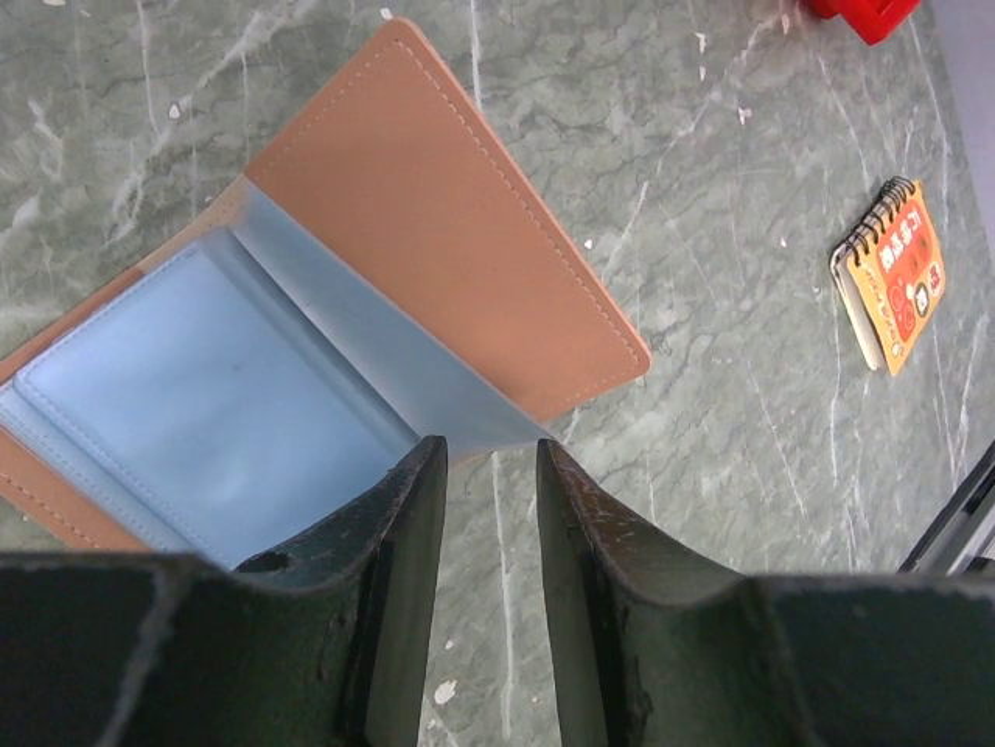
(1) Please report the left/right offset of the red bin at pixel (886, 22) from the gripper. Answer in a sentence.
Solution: Laterally, the red bin at pixel (886, 22) lies away from the gripper tips by 196 mm to the right.
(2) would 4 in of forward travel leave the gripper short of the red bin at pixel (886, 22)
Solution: yes
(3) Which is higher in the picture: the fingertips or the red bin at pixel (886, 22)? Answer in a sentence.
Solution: In the picture, the red bin at pixel (886, 22) appears higher than the fingertips.
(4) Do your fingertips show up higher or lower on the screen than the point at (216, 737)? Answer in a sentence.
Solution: In the photo, the fingertips appear higher than the point at (216, 737).
